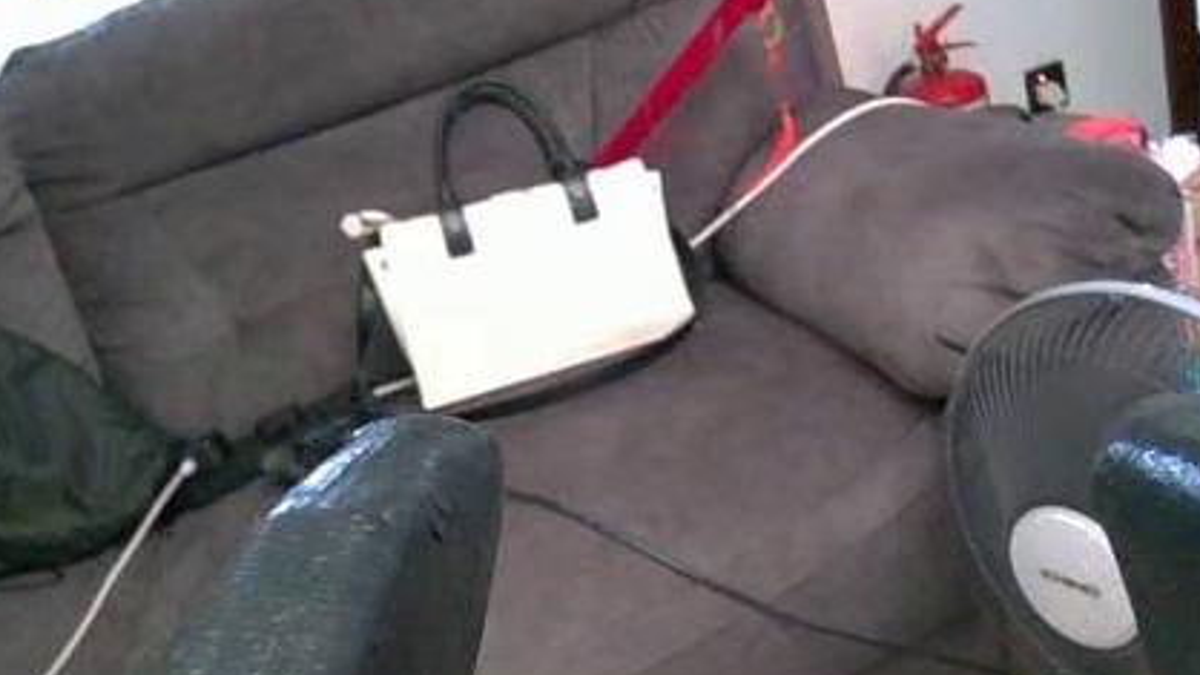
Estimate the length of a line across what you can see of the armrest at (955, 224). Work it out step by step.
Physical span ≈ 30.3 cm
Edges: (799, 317), (1093, 143)
Span in the image = √((1093 − 799)² + (317 − 143)²) = 342 px
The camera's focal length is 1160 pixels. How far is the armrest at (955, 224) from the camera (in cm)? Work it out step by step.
Distance = focal length × physical span ÷ span in the image = 1160 × 30.3 ÷ 342 = 102.8 cm
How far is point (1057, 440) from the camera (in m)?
0.78
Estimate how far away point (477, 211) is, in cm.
113.7
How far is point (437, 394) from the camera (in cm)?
110.5
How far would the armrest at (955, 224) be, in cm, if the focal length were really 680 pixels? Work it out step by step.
Distance = focal length × physical span ÷ span in the image = 680 × 30.3 ÷ 342 = 60.2 cm
